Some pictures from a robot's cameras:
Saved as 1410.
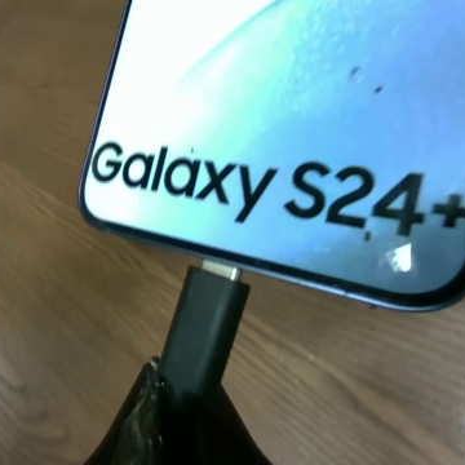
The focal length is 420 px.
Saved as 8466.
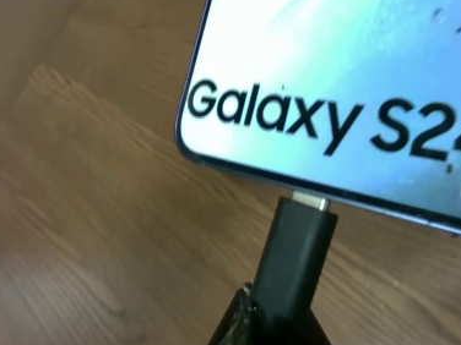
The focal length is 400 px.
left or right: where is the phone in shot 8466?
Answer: right
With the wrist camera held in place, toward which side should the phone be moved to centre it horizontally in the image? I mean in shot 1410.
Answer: left
